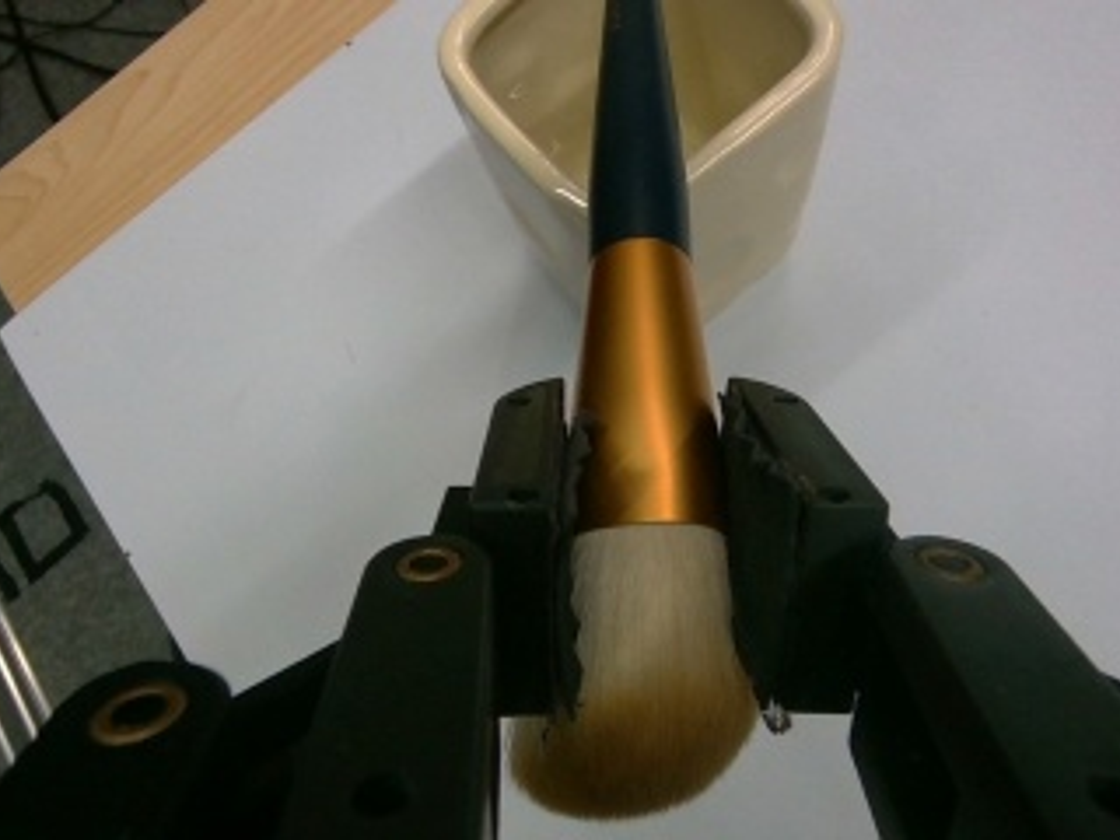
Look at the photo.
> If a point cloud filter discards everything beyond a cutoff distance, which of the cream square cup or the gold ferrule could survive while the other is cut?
the gold ferrule
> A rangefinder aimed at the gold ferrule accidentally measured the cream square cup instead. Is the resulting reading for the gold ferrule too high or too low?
too high
